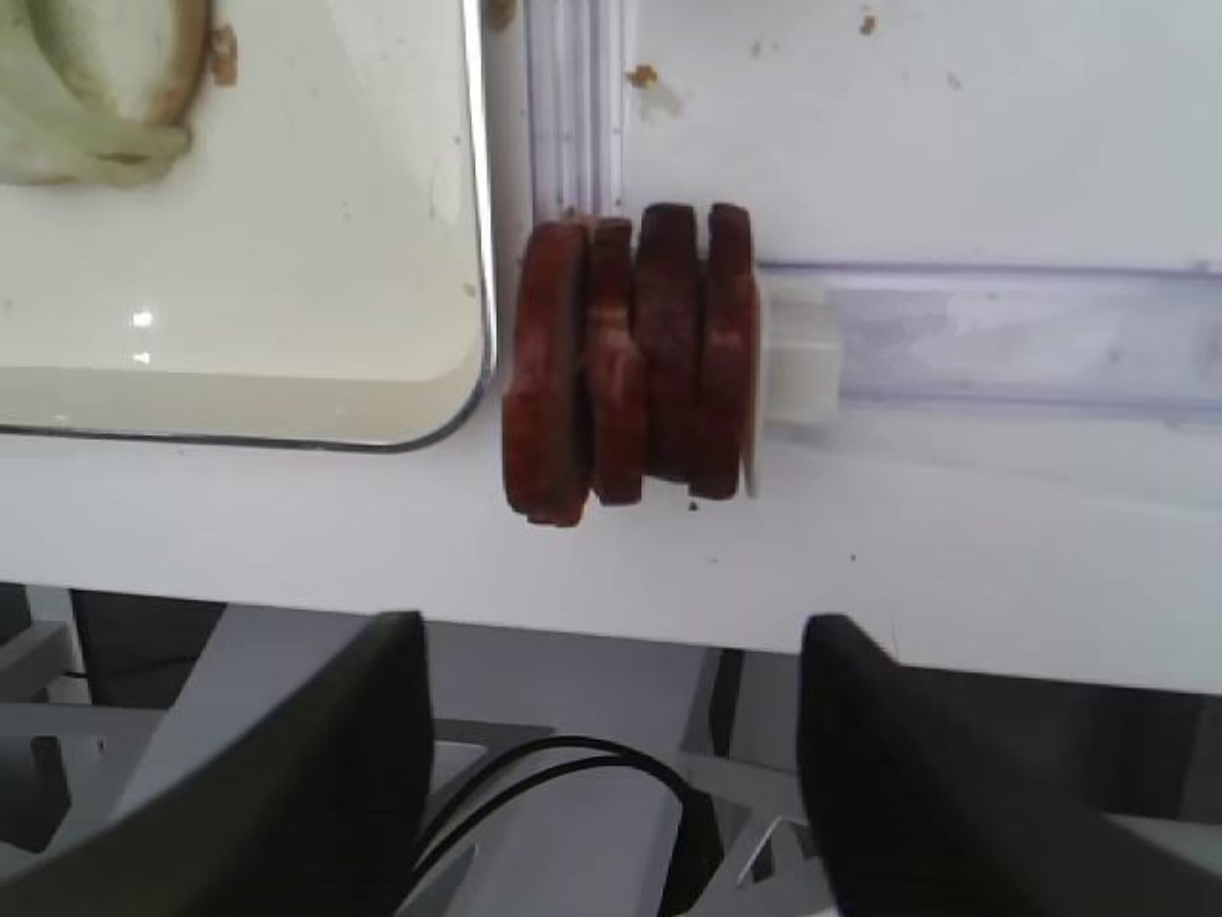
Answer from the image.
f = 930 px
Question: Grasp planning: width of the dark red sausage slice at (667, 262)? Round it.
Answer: 1 centimetre

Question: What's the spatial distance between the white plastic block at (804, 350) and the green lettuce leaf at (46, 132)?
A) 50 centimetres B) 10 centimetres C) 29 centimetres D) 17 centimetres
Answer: D

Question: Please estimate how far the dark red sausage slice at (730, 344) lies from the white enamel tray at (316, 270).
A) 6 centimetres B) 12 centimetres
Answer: B

